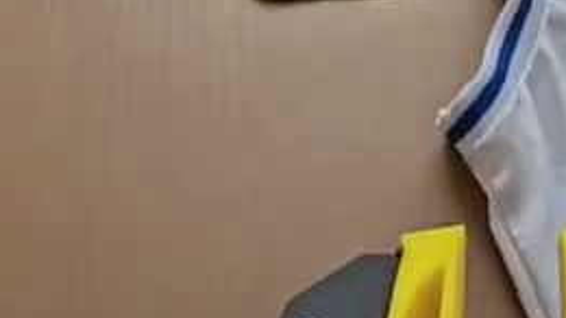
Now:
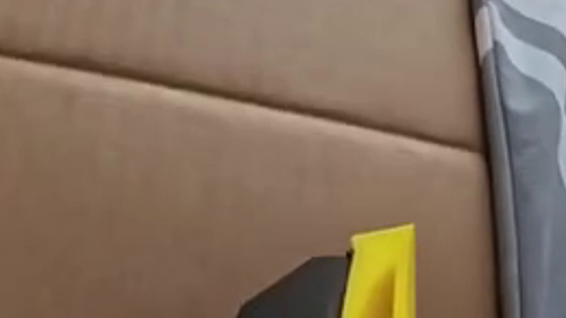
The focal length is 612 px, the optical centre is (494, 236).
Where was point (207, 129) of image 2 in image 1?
out of view
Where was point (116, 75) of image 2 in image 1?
out of view
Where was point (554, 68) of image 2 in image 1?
out of view
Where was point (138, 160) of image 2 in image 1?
out of view
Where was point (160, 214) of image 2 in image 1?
out of view
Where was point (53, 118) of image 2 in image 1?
out of view
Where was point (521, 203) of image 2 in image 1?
out of view
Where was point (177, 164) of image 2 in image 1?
out of view
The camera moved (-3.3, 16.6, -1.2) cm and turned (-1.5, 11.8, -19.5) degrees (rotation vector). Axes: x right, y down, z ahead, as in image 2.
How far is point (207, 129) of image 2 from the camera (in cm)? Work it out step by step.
In image 1: out of view, so can't triangulate
Estimated depth ≈ 17.5 cm
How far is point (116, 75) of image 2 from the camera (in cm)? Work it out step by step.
In image 1: out of view, so can't triangulate
Estimated depth ≈ 16.2 cm
